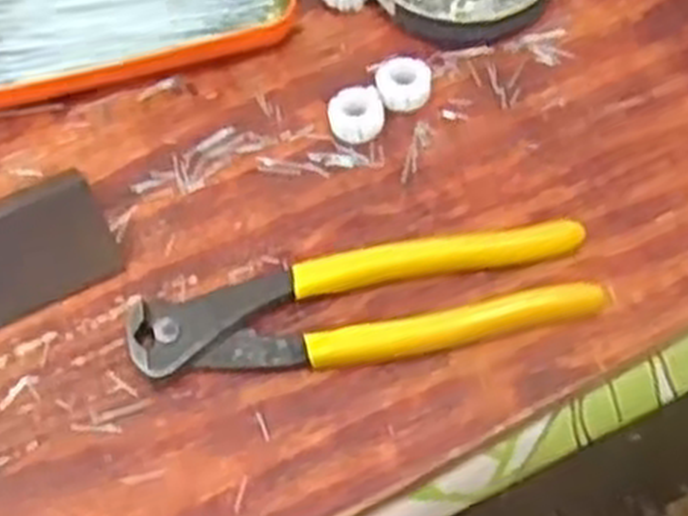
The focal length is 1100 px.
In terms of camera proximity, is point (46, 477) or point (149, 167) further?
point (149, 167)

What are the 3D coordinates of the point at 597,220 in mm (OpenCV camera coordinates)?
(97, -14, 422)

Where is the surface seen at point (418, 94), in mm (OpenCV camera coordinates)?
(30, -66, 441)

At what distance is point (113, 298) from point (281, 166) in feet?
0.277

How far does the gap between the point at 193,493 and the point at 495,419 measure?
4.18 inches

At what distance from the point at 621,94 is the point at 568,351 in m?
0.121

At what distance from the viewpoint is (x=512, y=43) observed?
1.517 ft

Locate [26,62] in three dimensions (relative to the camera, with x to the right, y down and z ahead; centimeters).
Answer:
(-13.4, -8.3, 45.9)

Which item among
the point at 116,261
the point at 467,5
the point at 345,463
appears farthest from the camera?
the point at 467,5

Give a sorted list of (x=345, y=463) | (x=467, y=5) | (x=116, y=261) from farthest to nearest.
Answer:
1. (x=467, y=5)
2. (x=116, y=261)
3. (x=345, y=463)

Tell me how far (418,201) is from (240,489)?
130 mm

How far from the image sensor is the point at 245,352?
38.8 cm

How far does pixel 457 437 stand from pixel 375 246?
0.245 feet

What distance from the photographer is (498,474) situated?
400 mm

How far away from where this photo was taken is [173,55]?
0.464 m

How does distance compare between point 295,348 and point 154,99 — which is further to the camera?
point 154,99

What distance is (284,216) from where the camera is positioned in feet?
1.392

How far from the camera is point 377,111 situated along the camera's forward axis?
43.8 centimetres

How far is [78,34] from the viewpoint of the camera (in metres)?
0.467

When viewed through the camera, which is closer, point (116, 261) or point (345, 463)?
point (345, 463)

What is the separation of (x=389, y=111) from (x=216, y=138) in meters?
0.071

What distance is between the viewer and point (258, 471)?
0.374 m

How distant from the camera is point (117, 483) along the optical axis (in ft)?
1.228
